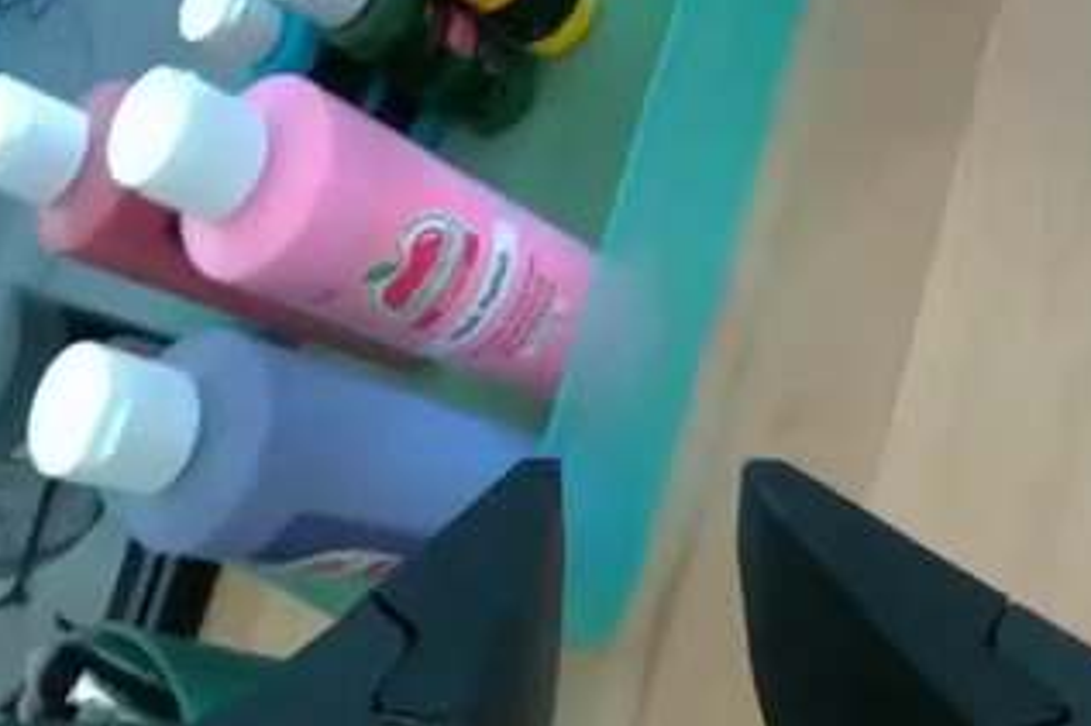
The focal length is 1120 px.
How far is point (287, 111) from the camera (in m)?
0.245
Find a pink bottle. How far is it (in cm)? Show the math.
Pixel: (339, 221)
Edges: (314, 312), (382, 128)
Span in pixels = √((382 - 314)² + (312 - 128)²) = 196 px
Real span ≈ 4.5 cm
Distance from the camera = focal length × real span / span in pixels = 1120 × 4.5 / 196 = 25.7 cm
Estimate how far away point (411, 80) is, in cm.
37.3
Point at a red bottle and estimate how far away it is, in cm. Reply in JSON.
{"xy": [25, 135], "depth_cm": 27.7}
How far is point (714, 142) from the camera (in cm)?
31.0
